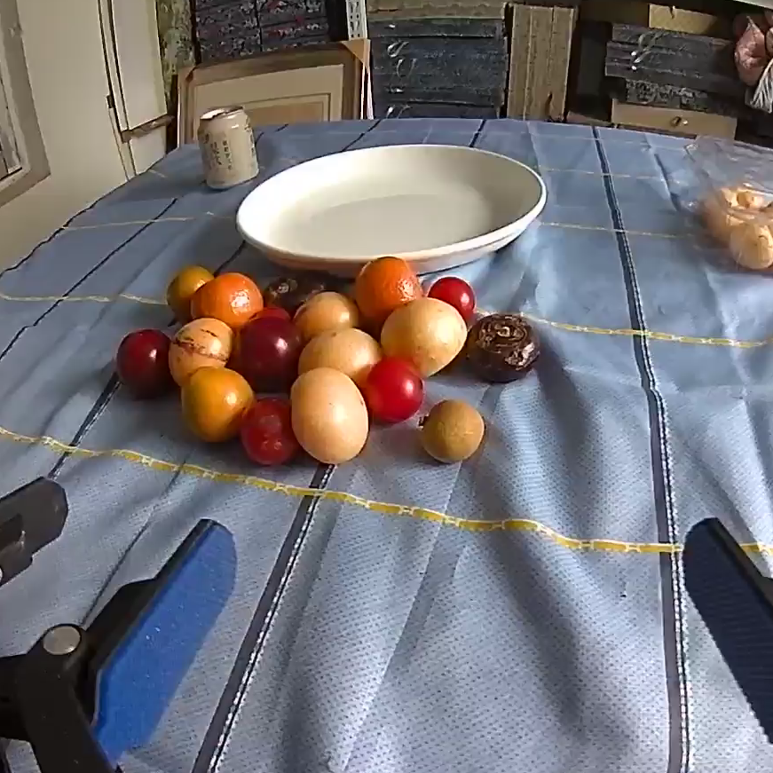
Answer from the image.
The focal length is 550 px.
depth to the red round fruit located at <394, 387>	27 centimetres
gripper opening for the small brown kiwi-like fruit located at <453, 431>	3 centimetres
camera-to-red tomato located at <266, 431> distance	24 centimetres
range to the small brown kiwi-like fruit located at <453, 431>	25 centimetres
